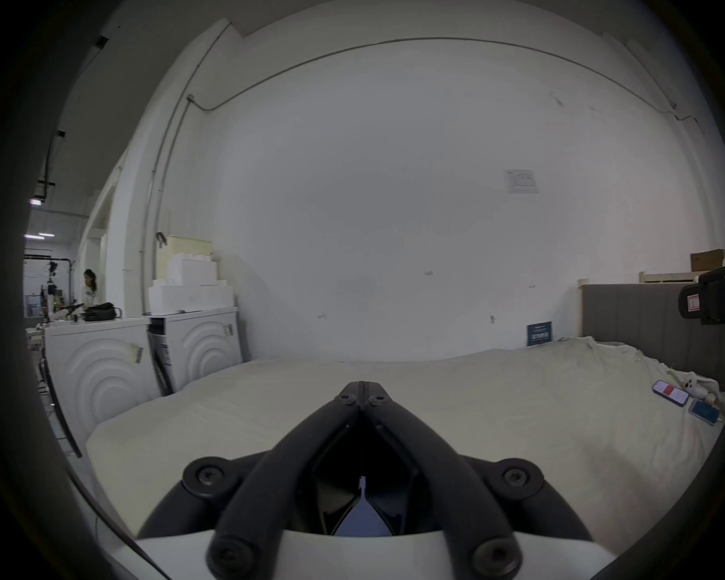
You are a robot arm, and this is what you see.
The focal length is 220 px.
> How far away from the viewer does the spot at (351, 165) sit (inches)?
Approximately 50 inches.
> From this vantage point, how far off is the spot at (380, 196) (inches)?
It's roughly 49 inches from the lens.
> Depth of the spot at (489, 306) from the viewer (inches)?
Somewhere near 43 inches.
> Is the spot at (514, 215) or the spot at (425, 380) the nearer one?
Looks like the spot at (425, 380).
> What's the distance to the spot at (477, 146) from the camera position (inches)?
About 43 inches.
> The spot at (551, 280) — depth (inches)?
39 inches from the camera.
